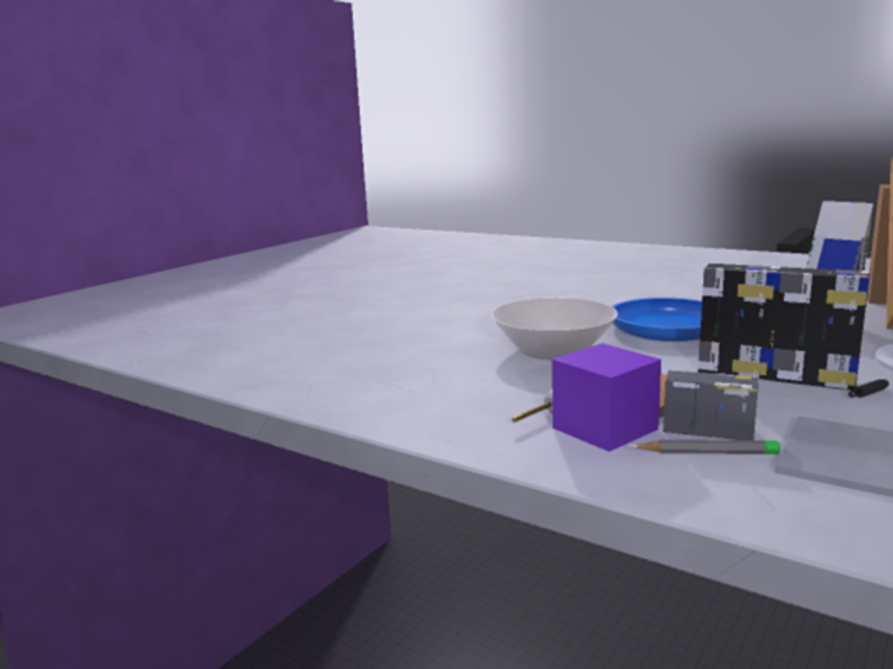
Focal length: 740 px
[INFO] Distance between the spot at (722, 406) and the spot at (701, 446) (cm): 3.8
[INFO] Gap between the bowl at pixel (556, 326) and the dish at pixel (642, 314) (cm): 2.4
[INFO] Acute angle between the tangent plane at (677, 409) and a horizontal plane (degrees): 90
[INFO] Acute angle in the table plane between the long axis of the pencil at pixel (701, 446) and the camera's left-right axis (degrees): 6
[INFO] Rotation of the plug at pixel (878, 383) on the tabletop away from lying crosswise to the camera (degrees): 29
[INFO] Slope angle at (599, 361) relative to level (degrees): 0
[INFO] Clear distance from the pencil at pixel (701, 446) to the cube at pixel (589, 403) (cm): 0.9
